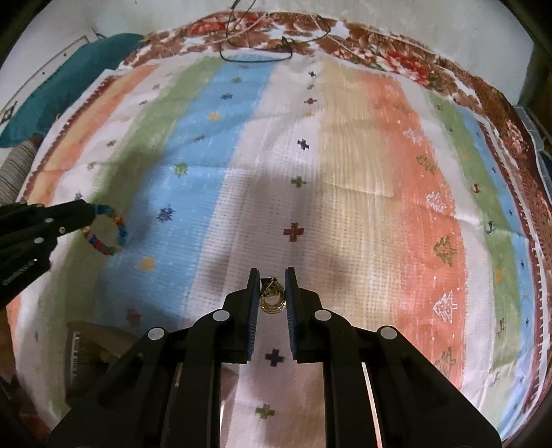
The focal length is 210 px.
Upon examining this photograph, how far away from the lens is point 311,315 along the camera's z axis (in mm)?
79

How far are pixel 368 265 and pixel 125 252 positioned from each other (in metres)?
0.25

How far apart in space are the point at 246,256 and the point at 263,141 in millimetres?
144

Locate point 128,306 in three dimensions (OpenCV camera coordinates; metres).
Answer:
(-0.148, 0.082, 0.165)

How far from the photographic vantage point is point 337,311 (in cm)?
16.7

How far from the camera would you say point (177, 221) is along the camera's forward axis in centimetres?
20.5

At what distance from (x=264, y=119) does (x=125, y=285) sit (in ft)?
0.88

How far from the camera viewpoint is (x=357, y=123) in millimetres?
278

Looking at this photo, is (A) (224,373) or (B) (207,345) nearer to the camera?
(B) (207,345)

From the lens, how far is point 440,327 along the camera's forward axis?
15.6 cm

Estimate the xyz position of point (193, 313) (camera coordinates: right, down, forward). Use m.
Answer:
(-0.073, 0.079, 0.167)

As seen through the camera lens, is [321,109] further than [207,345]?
Yes

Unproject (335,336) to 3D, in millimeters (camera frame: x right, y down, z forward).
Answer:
(21, 39, 66)

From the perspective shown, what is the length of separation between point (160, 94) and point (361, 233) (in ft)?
1.42

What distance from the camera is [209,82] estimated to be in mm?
330

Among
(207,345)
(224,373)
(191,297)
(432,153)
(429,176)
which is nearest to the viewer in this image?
(207,345)

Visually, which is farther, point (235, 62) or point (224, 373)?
point (235, 62)

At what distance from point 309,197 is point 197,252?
12.4 cm

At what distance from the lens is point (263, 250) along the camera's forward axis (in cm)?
19.2

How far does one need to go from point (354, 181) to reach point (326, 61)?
35.6 cm

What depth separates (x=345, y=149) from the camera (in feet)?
0.81

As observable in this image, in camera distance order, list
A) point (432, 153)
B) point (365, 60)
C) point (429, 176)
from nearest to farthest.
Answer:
point (429, 176), point (432, 153), point (365, 60)

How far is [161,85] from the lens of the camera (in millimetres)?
339
